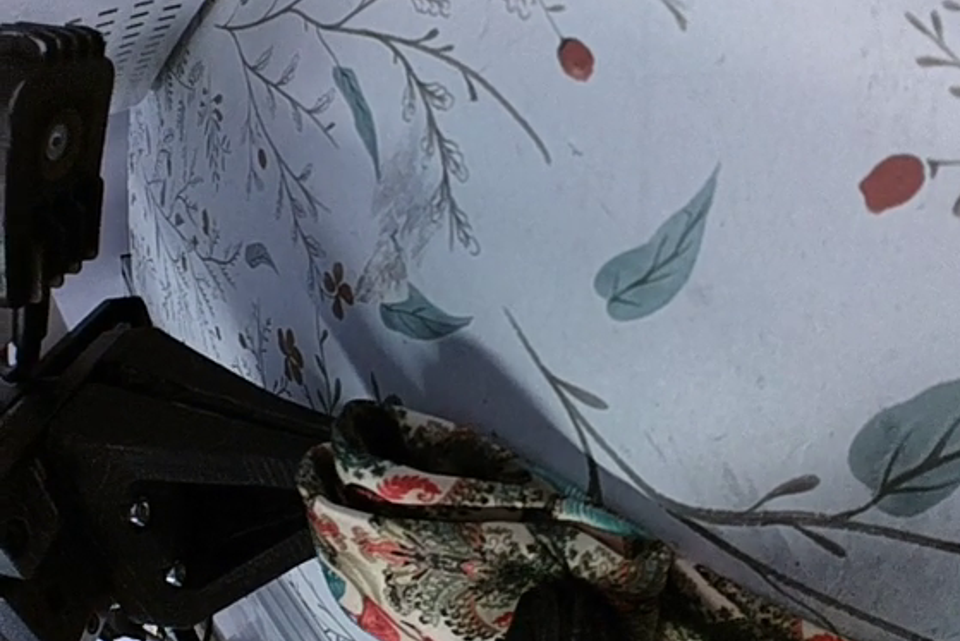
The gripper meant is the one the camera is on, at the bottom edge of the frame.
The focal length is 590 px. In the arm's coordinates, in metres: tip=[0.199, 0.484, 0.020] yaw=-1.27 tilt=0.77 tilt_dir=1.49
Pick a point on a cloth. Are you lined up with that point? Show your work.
Cloth: at (437, 530)
Where the gripper would land if lowered vertically: (593, 588)
Gap right in the picture ~ -0.014 m
Gap up in the picture ~ 0.018 m
Picture right, in the arm's axes = (cos(yaw), sin(yaw)) = (cos(-1.27), sin(-1.27)) = (0.296, -0.955)
Picture up, in the arm's axes = (-sin(yaw), cos(yaw)) = (0.955, 0.296)
Move = gap right * picture right + gap up * picture up = -0.014 * (0.296, -0.955) + 0.018 * (0.955, 0.296) = (0.013, 0.019) m
Goal = tip + move = (0.199, 0.484) + (0.013, 0.019) = (0.212, 0.503) m
Distance to move = sqrt(0.013**2 + 0.019**2) = 0.023 m
Lined up (within 0.02 m)? 0.023 >= 0.02, so no
